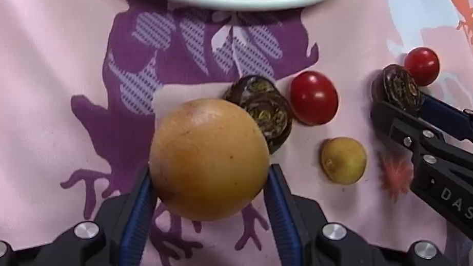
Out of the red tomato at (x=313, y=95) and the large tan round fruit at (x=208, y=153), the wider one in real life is the large tan round fruit.
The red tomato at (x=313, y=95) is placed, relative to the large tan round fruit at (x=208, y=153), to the right in this shot.
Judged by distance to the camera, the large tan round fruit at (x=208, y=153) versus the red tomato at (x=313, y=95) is closer.
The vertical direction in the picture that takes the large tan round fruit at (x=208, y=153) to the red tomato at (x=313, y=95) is up.
